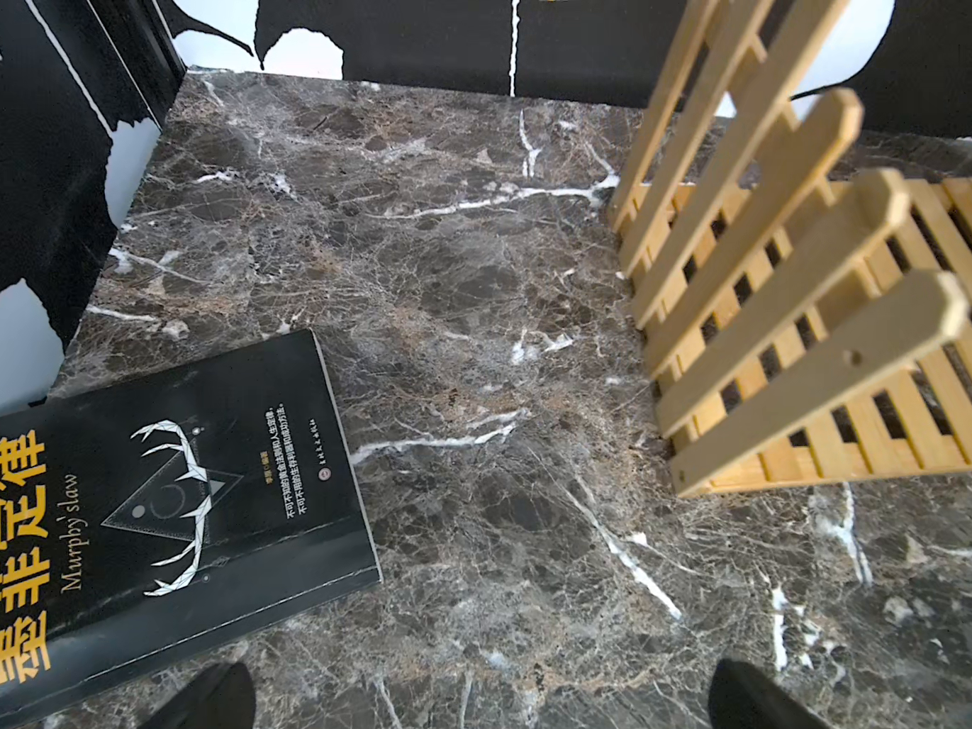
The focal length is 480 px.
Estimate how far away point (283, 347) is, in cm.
28.3
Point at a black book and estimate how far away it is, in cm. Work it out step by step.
Location: (143, 518)
Endpoints: (64, 400), (146, 672)
Apparent size = sqrt((146 - 64)^2 + (672 - 400)^2) = 284 px
Actual size: about 14.6 cm
Depth = focal length * actual size / apparent size = 480 * 14.6 / 284 = 24.7 cm
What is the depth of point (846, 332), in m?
0.160
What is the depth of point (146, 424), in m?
0.263
